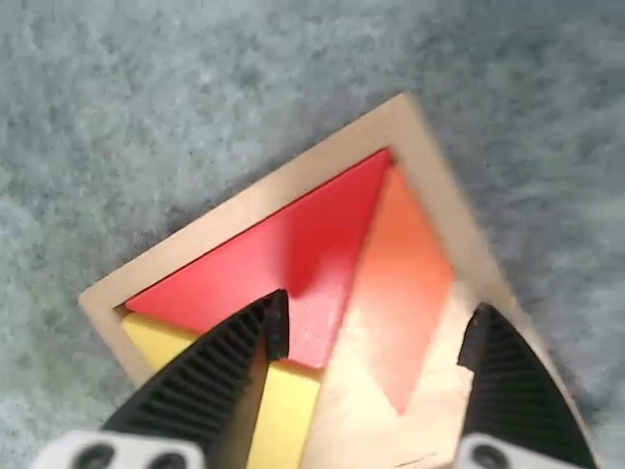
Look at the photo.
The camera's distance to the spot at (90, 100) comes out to 13.7 centimetres.
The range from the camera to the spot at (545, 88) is 11.0 centimetres.
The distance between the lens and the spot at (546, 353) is 12.8 centimetres.
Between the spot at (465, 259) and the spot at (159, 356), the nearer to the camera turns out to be the spot at (465, 259).
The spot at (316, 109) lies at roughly 12.3 centimetres from the camera.
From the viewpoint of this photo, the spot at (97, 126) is 13.9 centimetres away.
